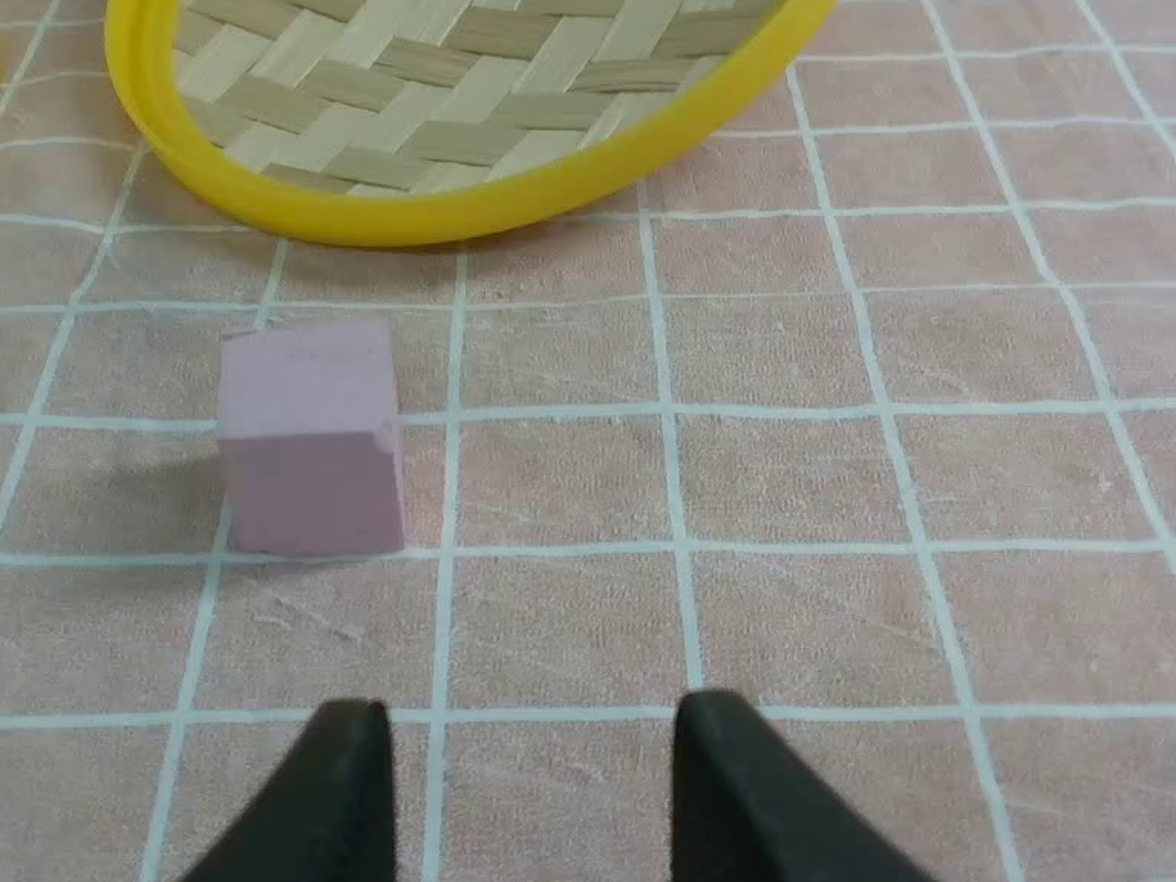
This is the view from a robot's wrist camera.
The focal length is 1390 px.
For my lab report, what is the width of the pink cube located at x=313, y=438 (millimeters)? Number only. 34
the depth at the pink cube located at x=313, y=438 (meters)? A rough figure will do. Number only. 0.26
